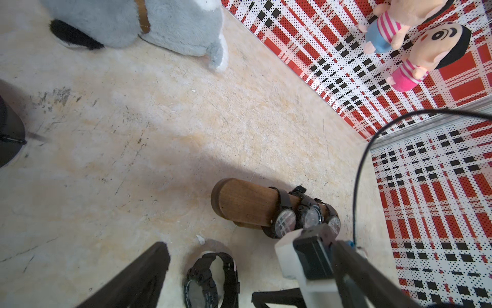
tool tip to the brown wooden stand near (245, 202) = 122 mm.
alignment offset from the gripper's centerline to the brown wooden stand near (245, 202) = 4 mm left, 63 mm down.
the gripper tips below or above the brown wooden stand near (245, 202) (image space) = Below.
